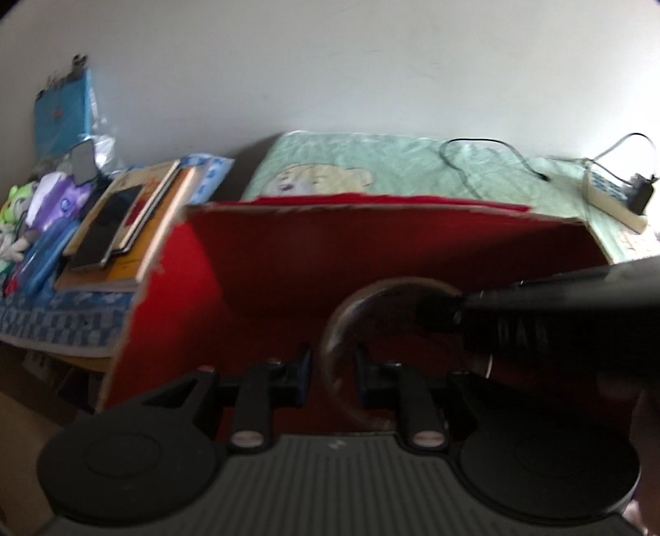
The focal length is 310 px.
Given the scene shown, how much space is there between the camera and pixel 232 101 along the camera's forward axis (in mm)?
504

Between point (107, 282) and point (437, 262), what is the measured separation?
1.201ft

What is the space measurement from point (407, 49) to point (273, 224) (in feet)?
1.433

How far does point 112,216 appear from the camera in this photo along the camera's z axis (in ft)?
1.189

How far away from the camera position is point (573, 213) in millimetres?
381

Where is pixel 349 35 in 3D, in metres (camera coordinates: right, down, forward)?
(0.030, -0.385, 0.404)

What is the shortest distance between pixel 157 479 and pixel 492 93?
63.1 centimetres

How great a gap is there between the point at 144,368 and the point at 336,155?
1.415 ft

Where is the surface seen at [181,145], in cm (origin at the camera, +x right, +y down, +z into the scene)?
(-32.2, -26.6, 57.5)

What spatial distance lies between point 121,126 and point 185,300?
2.012ft

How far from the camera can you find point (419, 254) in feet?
0.671

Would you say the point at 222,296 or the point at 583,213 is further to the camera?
the point at 583,213

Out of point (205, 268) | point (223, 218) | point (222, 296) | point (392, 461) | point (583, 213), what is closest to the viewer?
point (392, 461)

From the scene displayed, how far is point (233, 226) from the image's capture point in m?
0.191

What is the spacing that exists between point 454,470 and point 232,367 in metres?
0.215

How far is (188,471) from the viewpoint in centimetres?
4.6

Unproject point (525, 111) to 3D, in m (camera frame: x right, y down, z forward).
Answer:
(0.373, -0.306, 0.449)

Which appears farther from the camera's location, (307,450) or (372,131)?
(372,131)

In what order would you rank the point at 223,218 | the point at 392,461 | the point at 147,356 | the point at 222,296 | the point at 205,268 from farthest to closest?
the point at 222,296, the point at 205,268, the point at 223,218, the point at 147,356, the point at 392,461

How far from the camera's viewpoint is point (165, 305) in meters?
0.158

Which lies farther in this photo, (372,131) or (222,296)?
(372,131)

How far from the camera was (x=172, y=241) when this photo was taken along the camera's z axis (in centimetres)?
16.7

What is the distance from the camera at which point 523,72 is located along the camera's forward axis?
1.286 feet
